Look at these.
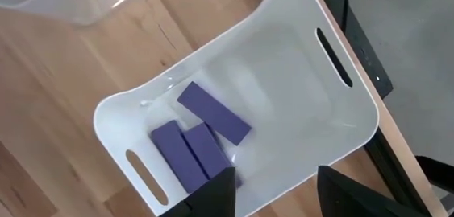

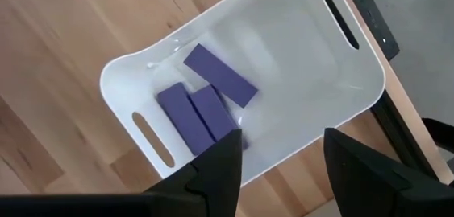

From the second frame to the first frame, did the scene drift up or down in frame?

down

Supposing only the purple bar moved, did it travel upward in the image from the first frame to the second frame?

yes

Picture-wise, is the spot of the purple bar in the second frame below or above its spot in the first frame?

above

